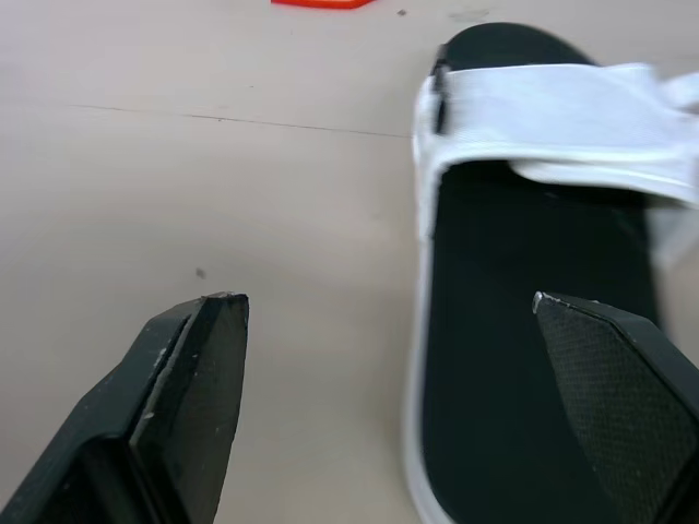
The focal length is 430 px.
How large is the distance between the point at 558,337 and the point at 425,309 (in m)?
0.067

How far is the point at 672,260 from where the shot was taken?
17.2 centimetres

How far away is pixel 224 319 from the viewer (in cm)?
8.0

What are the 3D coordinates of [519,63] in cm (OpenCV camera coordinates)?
(8.2, -9.8, 20.5)

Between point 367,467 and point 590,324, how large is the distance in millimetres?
86

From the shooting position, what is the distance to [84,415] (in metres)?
0.057

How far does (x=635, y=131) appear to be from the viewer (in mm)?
170

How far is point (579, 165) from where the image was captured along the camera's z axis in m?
0.167

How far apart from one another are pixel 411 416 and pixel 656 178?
13.2 cm

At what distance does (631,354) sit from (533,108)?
0.141 meters

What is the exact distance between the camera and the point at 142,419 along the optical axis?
0.056m

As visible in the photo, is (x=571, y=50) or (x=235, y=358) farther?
(x=571, y=50)

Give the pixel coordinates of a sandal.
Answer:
[525, 359]

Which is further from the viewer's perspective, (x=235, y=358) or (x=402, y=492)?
(x=402, y=492)

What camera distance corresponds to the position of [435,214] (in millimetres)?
174

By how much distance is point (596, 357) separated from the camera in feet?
0.251

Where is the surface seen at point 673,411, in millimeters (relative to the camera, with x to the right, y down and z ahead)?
(45, 20, 59)

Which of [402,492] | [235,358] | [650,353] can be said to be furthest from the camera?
[402,492]
